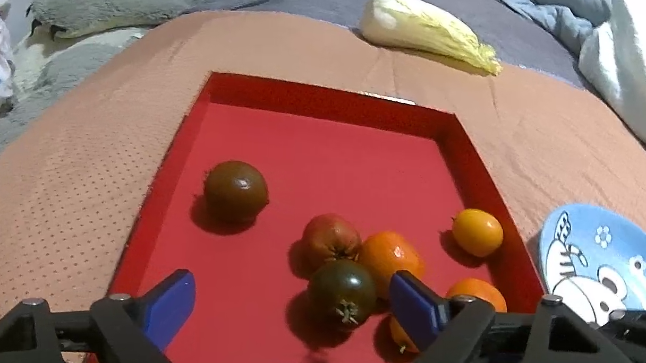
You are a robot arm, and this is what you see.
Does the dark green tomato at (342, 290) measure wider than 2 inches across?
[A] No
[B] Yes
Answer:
[A] No
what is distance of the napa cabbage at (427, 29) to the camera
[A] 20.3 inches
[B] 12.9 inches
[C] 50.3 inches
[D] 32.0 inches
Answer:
[A] 20.3 inches
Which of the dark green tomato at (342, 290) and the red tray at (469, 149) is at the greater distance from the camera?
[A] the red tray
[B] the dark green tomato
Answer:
[A] the red tray
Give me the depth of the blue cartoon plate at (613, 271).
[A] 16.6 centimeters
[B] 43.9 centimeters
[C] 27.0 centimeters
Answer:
[C] 27.0 centimeters
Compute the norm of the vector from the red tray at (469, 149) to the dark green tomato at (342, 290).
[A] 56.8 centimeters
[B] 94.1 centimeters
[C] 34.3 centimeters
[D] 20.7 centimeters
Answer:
[D] 20.7 centimeters
